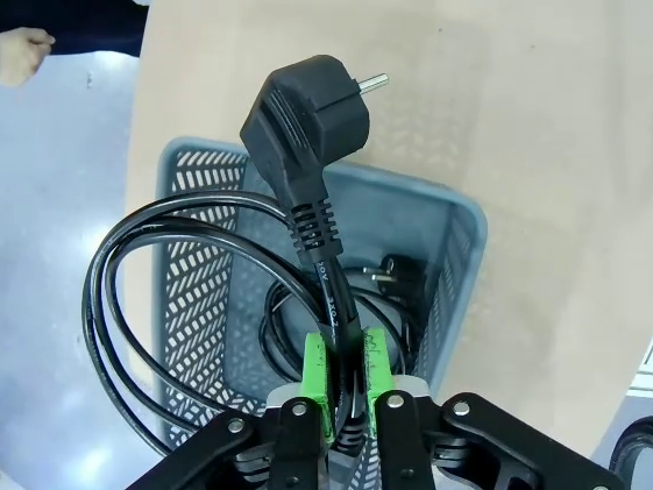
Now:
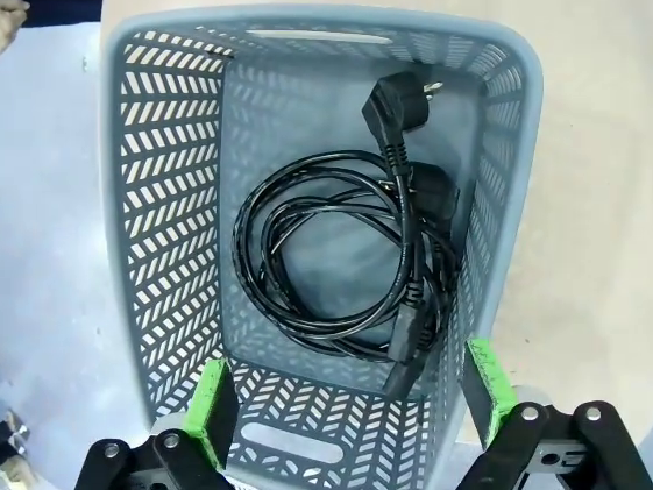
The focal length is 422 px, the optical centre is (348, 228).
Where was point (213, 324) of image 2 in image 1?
[217, 361]
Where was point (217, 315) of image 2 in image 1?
[221, 354]
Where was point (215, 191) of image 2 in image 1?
[231, 256]
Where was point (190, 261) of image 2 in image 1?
[207, 312]
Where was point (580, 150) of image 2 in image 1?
[526, 252]
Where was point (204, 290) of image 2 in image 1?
[214, 334]
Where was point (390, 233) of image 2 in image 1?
[369, 305]
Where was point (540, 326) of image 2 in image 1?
[484, 383]
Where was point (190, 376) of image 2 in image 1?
[197, 402]
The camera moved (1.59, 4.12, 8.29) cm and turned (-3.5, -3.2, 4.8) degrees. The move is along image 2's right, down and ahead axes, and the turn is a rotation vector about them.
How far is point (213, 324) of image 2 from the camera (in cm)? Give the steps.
Match in image 1: (217, 361)
Lens distortion: too large to triangulate
Depth by eye ≈ 36.1 cm
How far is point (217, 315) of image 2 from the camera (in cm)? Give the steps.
Match in image 1: (221, 354)
Lens distortion: too large to triangulate
Depth by eye ≈ 36.7 cm
